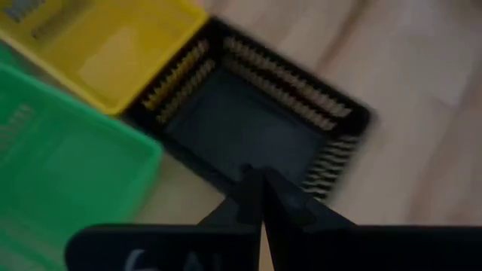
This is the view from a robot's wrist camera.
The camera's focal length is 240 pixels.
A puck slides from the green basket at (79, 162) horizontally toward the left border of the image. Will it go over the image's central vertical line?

no

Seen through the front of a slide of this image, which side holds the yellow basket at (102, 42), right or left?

left

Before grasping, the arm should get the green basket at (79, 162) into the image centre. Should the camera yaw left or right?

left

